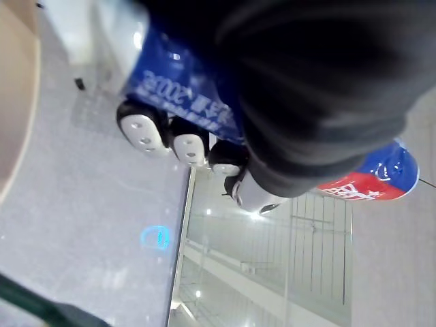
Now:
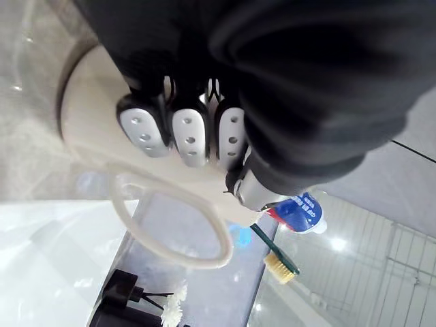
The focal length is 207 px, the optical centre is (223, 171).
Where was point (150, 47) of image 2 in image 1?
moved
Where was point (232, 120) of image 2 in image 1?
moved
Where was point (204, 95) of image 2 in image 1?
moved
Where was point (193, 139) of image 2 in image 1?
moved
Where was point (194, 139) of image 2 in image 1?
moved
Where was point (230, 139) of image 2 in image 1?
moved
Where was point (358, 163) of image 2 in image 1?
on the gripper
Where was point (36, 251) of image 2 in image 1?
out of view
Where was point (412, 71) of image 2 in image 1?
on the gripper
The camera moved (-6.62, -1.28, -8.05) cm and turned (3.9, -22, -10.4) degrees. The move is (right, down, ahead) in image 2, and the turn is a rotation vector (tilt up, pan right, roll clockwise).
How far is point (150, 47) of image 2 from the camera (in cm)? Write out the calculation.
Same point in image 1: it moved, so can't triangulate
Depth by eye ~ 6.9 cm
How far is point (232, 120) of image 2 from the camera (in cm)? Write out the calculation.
Same point in image 1: it moved, so can't triangulate
Depth by eye ~ 8.7 cm
